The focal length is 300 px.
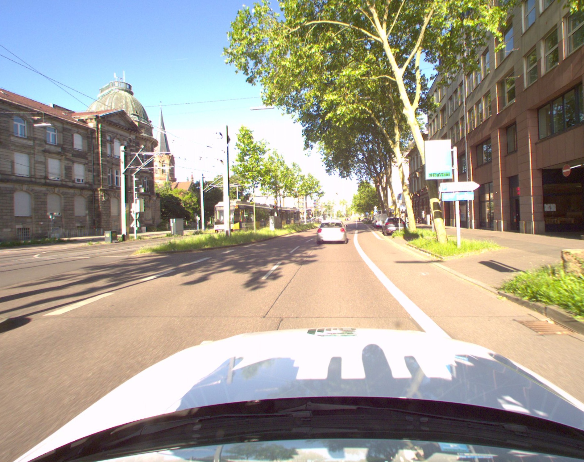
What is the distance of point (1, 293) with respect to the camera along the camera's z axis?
7.24 metres

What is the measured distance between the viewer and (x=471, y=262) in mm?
8718

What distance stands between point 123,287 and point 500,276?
28.5ft

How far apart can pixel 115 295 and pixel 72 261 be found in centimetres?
733

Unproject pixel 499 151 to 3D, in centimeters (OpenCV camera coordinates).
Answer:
(1488, -557, 1950)

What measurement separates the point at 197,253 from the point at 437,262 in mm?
10292

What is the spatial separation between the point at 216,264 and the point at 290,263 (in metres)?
2.46

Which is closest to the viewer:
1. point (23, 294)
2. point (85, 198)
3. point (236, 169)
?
point (23, 294)

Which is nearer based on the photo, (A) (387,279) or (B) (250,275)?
(A) (387,279)

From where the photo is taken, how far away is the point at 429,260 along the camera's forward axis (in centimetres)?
980

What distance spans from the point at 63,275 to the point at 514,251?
14228 mm

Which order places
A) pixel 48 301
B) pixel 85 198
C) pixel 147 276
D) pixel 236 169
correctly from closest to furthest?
pixel 48 301 → pixel 147 276 → pixel 236 169 → pixel 85 198

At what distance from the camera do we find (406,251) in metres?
12.9

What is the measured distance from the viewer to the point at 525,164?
16.3 meters

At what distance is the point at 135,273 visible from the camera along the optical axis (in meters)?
9.28

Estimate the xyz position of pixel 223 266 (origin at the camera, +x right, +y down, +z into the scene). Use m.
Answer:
(-2.11, 1.09, 9.94)

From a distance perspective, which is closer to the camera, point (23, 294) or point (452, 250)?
point (23, 294)

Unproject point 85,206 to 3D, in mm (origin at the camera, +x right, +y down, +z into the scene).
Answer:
(-28775, -3563, 46320)

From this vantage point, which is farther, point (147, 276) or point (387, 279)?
point (147, 276)

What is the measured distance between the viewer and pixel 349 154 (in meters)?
39.8

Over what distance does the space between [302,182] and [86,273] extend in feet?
108

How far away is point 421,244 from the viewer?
1291 cm

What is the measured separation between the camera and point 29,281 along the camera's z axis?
8.56 metres
